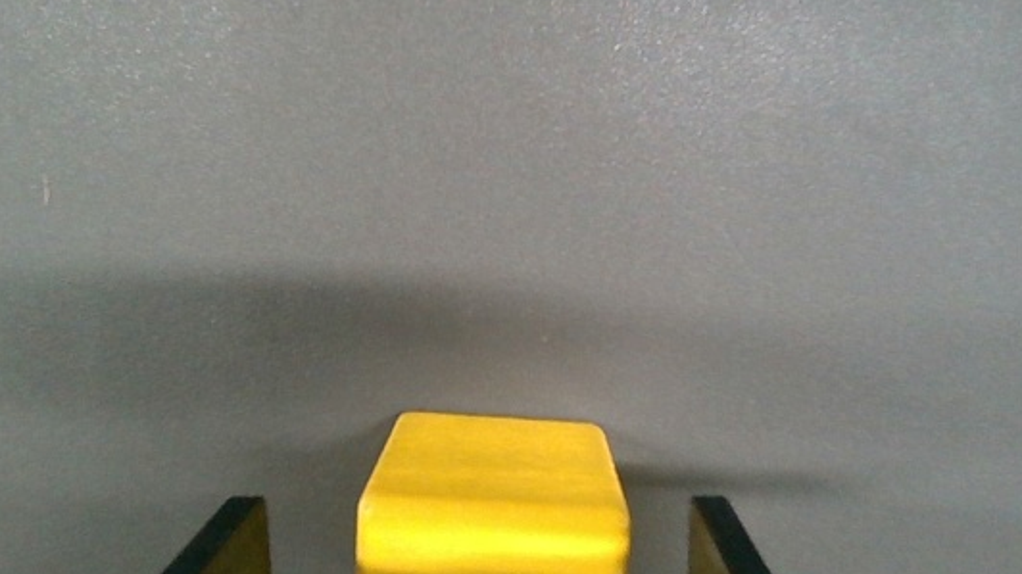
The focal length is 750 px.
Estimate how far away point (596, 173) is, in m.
0.17
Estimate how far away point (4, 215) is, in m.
0.17
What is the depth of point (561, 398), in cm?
18.1
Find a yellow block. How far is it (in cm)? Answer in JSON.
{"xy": [492, 519], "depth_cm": 12.5}
